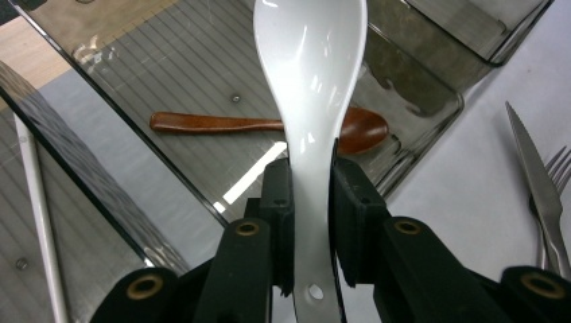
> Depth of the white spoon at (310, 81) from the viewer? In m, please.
0.085 meters
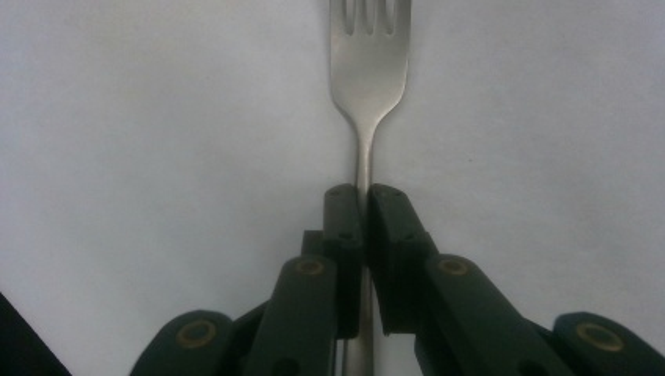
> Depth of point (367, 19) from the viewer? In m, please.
0.088 meters
